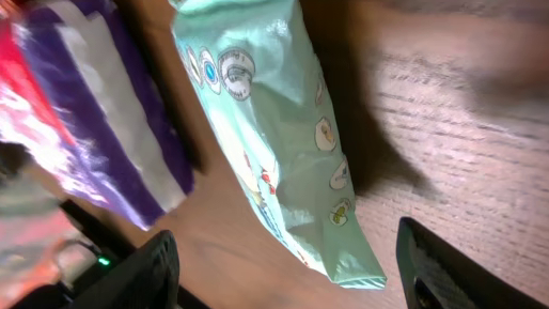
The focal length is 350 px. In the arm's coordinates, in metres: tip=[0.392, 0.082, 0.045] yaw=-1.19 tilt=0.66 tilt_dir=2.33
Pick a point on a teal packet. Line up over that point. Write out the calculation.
Teal packet: pixel (250, 60)
Going straight down, the gripper lands at: (333, 181)
Gap right in the picture ≈ -0.025 m
Gap up in the picture ≈ 0.041 m
Picture right, in the arm's axes = (cos(yaw), sin(yaw)) = (cos(-1.19), sin(-1.19)) = (0.372, -0.928)
Picture up, in the arm's axes = (-sin(yaw), cos(yaw)) = (0.928, 0.372)
Move = gap right × picture right + gap up × picture up = -0.025 × (0.372, -0.928) + 0.041 × (0.928, 0.372) = (0.029, 0.038) m
Target = tip + move = (0.392, 0.082) + (0.029, 0.038) = (0.421, 0.120) m
Distance to move = √(0.029² + 0.038²) = 0.048 m
Lined up before the move (within 0.02 m)? 0.048 ≥ 0.02, so no
